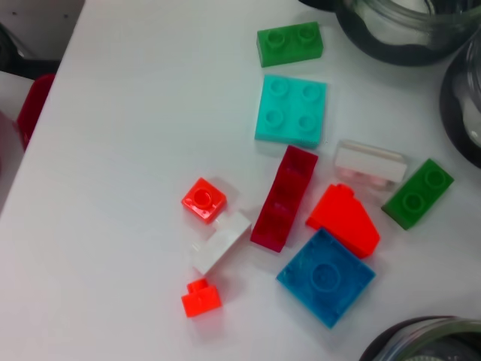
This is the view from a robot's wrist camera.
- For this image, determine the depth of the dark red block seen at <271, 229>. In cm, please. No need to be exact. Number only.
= 21
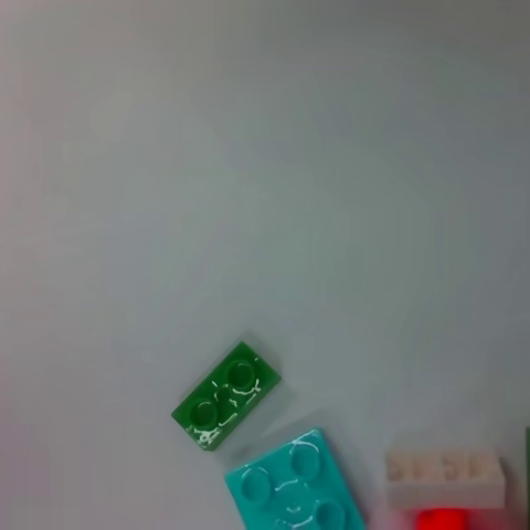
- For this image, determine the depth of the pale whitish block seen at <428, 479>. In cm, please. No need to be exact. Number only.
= 19
